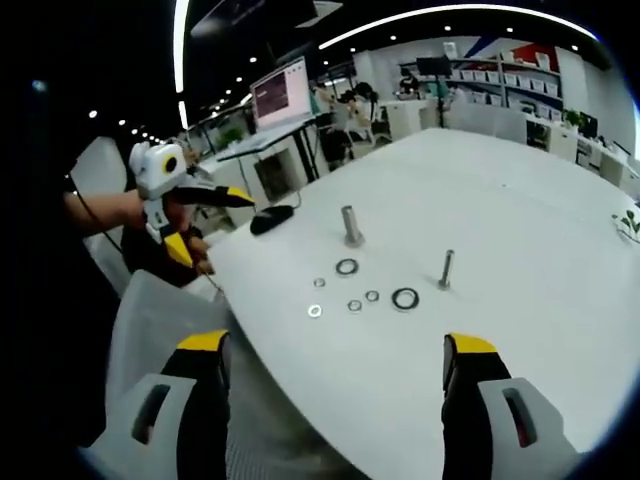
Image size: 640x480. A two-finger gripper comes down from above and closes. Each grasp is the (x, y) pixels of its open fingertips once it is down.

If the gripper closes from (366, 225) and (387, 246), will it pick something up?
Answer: No

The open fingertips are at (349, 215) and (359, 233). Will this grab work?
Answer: Yes

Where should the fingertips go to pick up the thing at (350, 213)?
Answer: [[338, 227], [363, 221]]

